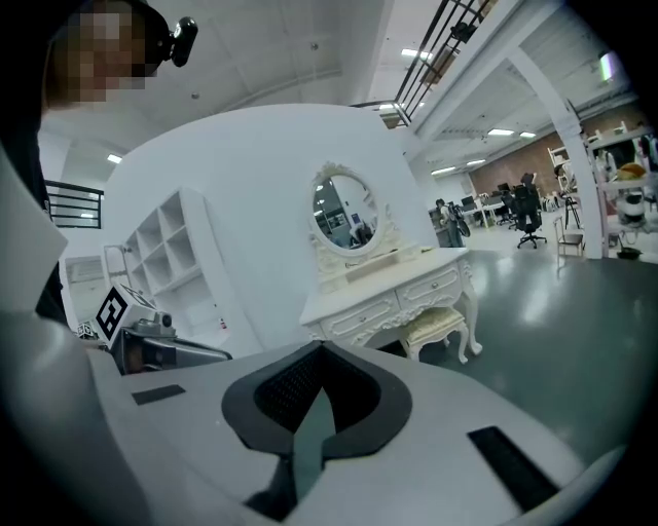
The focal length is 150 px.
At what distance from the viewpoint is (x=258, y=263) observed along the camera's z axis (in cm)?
109.6

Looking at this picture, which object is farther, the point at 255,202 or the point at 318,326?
the point at 255,202

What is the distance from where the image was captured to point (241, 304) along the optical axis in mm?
1119

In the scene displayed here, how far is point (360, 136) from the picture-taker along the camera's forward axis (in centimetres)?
100.7

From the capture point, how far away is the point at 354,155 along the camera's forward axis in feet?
3.348

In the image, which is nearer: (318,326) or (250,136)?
(318,326)

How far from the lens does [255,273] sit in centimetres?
110.3

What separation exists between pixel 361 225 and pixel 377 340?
0.933 m

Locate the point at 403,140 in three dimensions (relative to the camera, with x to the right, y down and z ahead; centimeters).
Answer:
(157.9, -259.1, 257.6)

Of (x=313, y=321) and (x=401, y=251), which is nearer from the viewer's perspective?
(x=313, y=321)

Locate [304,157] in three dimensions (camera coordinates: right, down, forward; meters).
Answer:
(-0.175, -0.786, 1.020)

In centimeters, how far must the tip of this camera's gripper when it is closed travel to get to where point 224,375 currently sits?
6.6

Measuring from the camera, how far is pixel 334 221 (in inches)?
42.70

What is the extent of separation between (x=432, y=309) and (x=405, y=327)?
203mm

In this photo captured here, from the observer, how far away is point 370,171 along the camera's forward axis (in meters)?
1.034

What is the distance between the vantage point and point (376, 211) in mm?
1065

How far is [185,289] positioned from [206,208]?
73.1 cm

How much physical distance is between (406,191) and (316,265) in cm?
89.2

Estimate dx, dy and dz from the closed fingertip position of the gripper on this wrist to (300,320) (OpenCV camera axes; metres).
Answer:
(-0.129, 0.227, 0.626)

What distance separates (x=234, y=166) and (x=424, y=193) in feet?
15.166

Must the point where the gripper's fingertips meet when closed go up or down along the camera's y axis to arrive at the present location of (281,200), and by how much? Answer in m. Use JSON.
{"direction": "up", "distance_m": 0.504}

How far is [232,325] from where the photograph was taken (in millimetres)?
939

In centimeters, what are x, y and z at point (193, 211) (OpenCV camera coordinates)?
(-98.3, -38.2, 89.6)

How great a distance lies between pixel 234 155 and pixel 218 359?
1.476 m

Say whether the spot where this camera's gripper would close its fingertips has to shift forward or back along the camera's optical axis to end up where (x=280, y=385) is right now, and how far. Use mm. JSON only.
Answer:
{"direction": "back", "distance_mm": 43}
